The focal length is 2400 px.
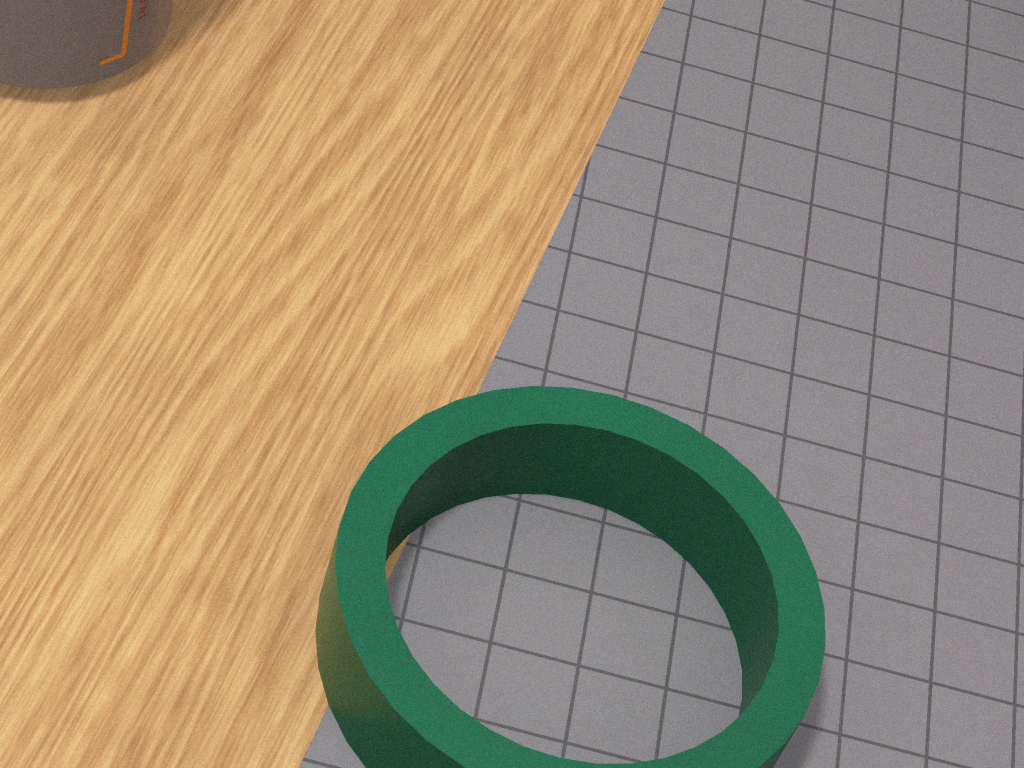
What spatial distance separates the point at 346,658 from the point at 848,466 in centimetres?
13.3

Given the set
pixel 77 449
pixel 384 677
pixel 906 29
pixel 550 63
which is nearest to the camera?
pixel 384 677

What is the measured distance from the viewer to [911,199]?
0.57m

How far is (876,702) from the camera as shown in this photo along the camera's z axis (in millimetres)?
479

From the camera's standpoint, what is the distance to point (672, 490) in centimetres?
48.1

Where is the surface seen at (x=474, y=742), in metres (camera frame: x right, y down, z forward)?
(-0.007, 0.063, 0.425)

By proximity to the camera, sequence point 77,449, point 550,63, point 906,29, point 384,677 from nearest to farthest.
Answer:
point 384,677
point 77,449
point 550,63
point 906,29

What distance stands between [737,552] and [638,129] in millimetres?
132

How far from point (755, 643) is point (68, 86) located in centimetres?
19.4

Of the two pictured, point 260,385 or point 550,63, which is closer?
point 260,385

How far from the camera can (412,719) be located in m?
0.42

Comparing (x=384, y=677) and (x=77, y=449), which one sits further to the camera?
(x=77, y=449)

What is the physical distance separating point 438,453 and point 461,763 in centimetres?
6.8

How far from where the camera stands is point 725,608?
0.48 meters

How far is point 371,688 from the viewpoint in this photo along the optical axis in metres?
0.43

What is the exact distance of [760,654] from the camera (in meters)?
0.46

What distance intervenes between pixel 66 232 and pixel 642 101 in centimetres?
14.5

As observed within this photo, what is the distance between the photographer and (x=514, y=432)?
1.552 ft

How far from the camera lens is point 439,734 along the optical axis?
42.4 centimetres

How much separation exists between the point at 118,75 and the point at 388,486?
13.9 centimetres

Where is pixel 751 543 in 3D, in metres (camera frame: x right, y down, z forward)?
(0.047, 0.031, 0.469)

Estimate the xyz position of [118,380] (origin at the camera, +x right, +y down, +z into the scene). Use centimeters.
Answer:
(-8.0, -0.1, 48.8)
